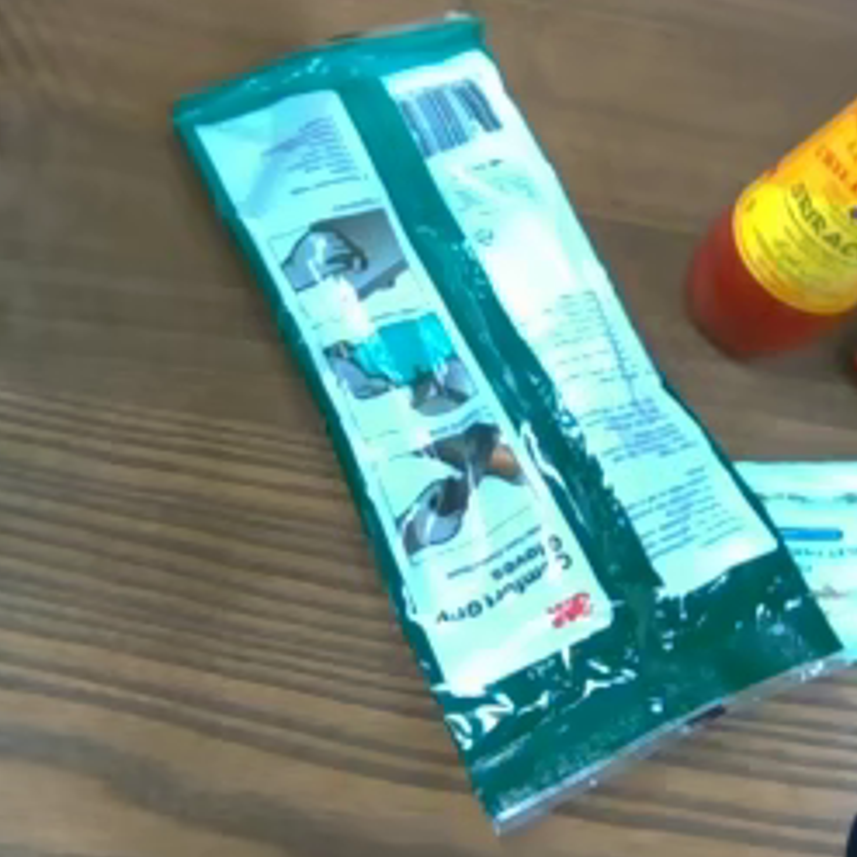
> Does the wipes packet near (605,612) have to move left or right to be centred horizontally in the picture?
left
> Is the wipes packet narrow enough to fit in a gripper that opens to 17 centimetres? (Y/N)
Y
